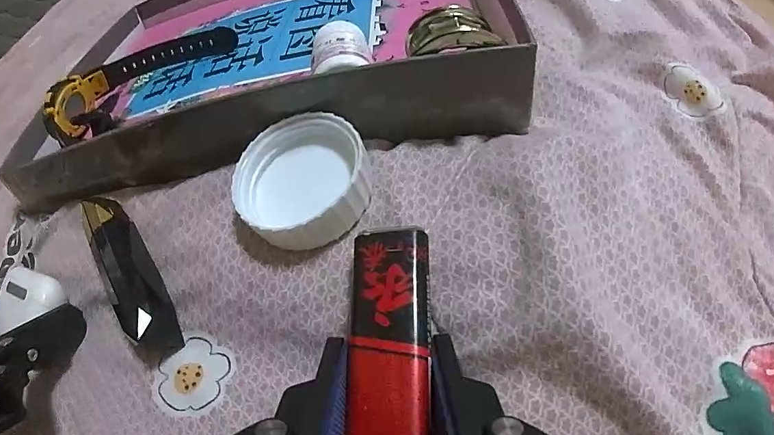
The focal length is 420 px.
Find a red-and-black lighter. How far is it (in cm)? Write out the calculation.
Position in the image: (388, 326)
Edge pixels: (347, 367), (429, 369)
Apparent size = sqrt((429 - 347)^2 + (369 - 367)^2) = 82 px
True size: about 2.2 cm
Depth = focal length * true size / apparent size = 420 * 2.2 / 82 = 11.3 cm
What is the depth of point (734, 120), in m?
0.146
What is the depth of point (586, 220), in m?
0.123
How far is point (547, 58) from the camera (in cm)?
19.1
